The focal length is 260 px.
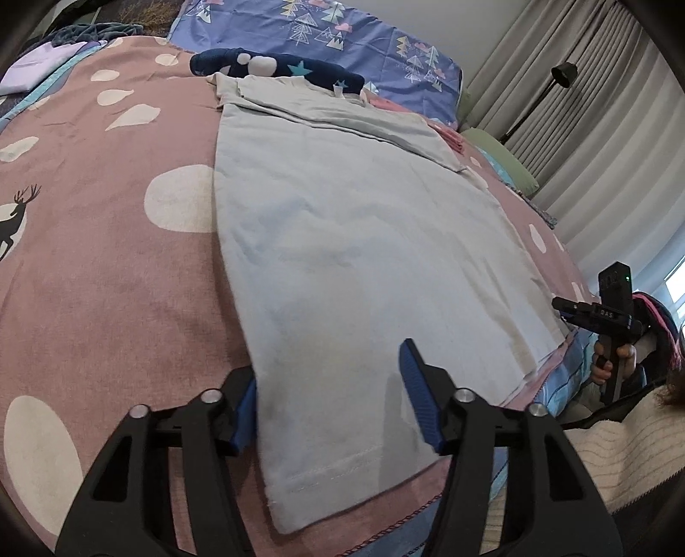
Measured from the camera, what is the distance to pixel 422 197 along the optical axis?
0.924 ft

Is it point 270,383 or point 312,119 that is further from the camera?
point 312,119

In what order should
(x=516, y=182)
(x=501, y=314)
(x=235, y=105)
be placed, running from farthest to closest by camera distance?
(x=516, y=182), (x=235, y=105), (x=501, y=314)

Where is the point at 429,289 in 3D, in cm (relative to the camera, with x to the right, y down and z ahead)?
(6.6, 0.8, 18.9)

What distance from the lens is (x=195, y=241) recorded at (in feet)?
0.45

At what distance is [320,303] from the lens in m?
0.14

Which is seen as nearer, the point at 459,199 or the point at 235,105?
the point at 235,105

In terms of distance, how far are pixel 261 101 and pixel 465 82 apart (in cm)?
180.9

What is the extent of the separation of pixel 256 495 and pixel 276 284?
106 millimetres

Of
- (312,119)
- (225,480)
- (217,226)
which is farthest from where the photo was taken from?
(312,119)

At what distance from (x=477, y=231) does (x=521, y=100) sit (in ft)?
5.14

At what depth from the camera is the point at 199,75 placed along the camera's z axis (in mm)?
365

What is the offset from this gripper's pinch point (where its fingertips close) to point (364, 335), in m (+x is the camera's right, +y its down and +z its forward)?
(0.013, -0.004, 0.012)

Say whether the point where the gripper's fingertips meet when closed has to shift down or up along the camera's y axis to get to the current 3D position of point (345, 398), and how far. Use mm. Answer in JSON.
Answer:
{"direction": "down", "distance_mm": 22}

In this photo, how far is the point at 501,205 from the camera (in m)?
0.44

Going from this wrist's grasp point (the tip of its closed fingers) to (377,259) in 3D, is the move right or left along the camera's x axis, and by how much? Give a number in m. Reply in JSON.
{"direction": "right", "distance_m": 0.026}

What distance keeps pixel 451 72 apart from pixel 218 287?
164.9cm

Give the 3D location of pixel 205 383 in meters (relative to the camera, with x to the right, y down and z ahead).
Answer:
(-0.060, 0.046, 0.101)

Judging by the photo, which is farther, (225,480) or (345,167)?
(345,167)

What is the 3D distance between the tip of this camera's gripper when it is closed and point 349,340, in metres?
0.008

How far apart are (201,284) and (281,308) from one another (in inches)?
1.77

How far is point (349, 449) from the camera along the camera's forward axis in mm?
103

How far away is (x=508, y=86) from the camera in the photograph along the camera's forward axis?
106.6 cm

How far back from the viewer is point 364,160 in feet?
0.91

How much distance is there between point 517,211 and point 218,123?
569mm

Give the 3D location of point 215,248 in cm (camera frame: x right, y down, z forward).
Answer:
(-7.2, -1.8, 14.0)

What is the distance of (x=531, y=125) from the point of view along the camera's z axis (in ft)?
3.30
